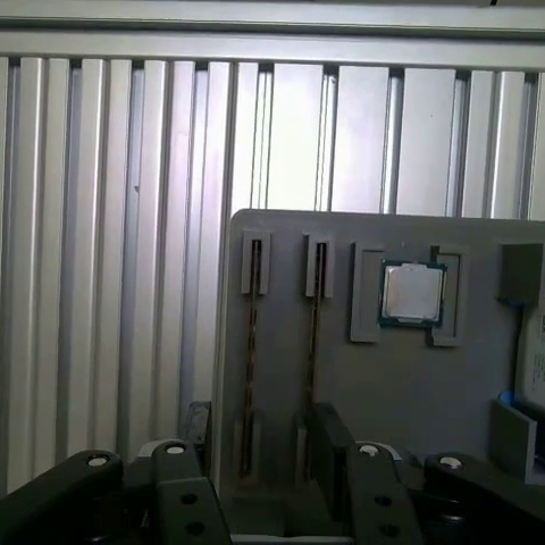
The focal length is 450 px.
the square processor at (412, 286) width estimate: 3 centimeters
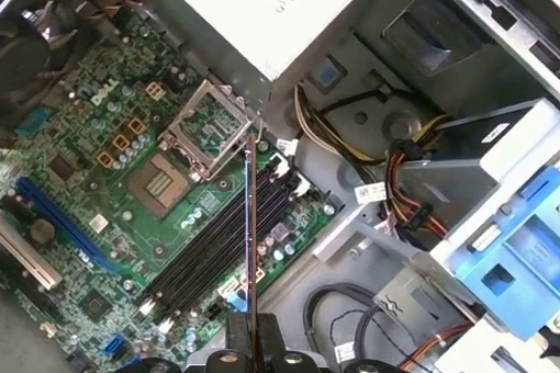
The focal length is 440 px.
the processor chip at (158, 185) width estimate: 4 centimeters
